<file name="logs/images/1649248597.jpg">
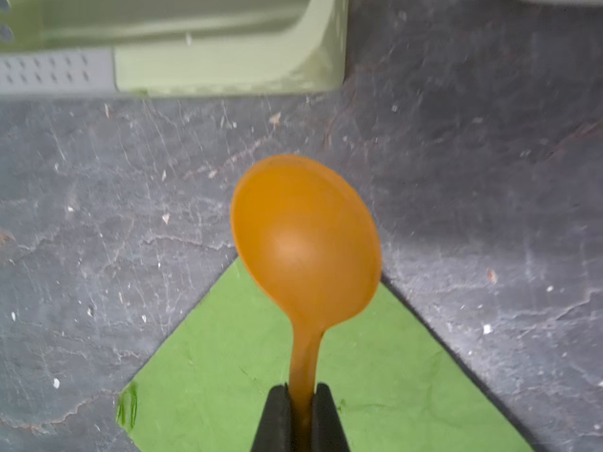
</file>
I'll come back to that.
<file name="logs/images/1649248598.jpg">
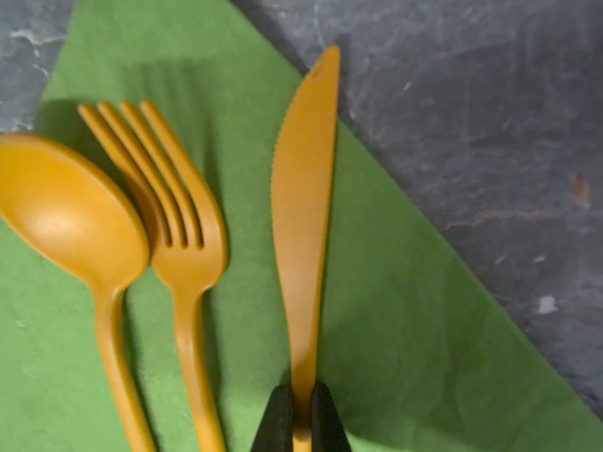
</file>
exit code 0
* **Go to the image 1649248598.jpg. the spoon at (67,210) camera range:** 7.8 centimetres
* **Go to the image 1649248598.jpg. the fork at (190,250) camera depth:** 8.4 centimetres
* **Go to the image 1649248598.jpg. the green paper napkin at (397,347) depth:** 8.2 centimetres
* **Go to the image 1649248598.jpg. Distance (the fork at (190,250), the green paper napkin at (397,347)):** 5.9 centimetres
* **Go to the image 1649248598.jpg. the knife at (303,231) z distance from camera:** 7.5 centimetres
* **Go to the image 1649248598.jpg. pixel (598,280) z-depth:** 6.9 centimetres
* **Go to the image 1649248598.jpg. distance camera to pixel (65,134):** 8.0 centimetres
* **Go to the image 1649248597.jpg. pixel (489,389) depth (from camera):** 15.9 centimetres
